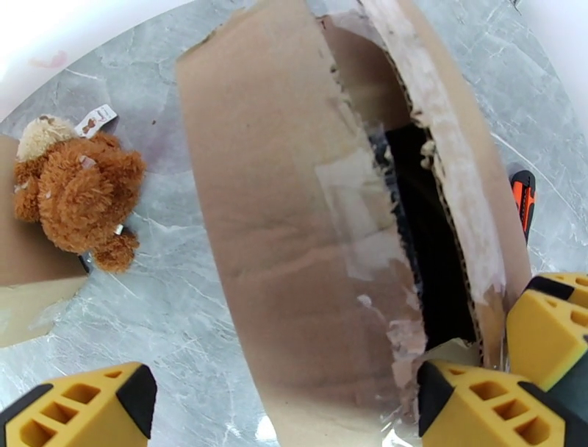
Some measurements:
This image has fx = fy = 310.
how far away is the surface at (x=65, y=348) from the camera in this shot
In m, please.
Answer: 0.283 m
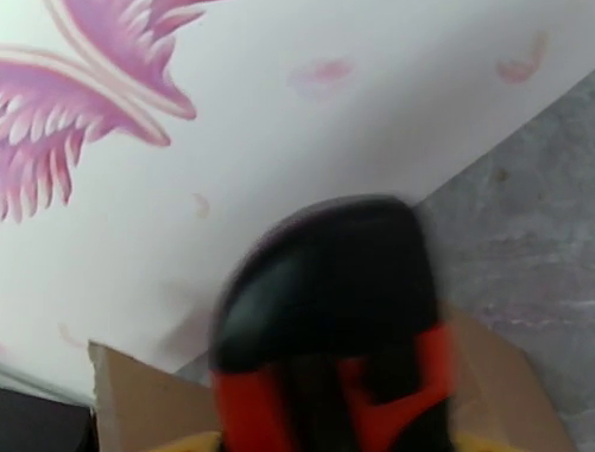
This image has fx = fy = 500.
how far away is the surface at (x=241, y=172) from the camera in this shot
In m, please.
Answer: 0.516 m
